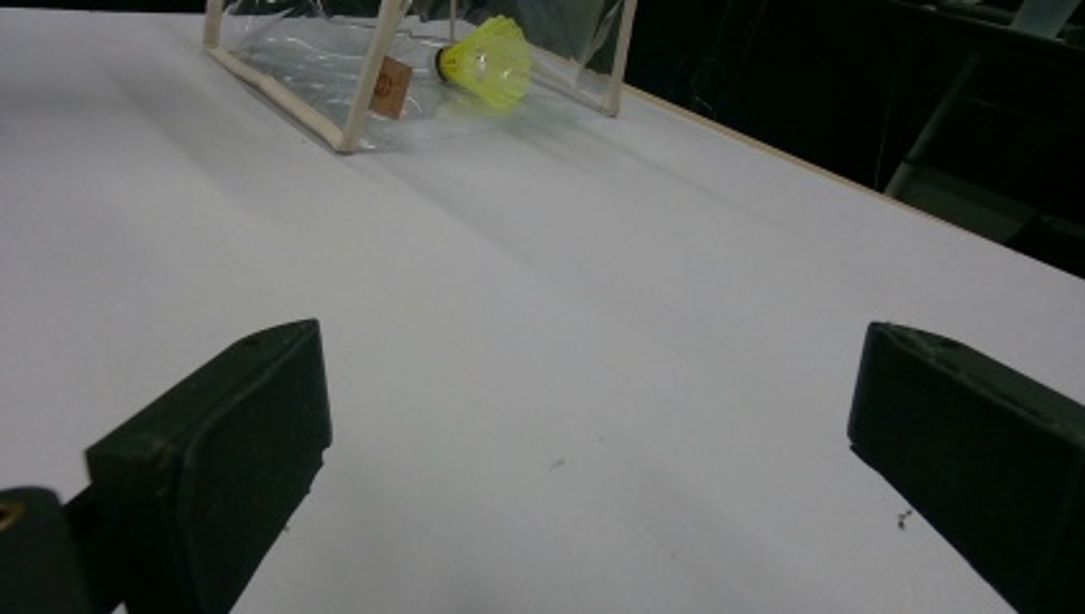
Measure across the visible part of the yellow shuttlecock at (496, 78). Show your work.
True span ≈ 6.2 cm
Endpoints: (469, 34), (513, 106)
Span in the image = √((513 - 469)² + (106 - 34)²) = 84 px
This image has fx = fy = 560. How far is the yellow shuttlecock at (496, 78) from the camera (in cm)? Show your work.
Depth = focal length · true span / span in the image = 560 · 6.2 / 84 = 41.3 cm
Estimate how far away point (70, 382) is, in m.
0.16
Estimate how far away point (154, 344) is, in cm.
18.1
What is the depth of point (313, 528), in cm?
14.2
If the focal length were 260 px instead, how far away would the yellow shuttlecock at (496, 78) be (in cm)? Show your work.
Depth = focal length · true span / span in the image = 260 · 6.2 / 84 = 19.2 cm
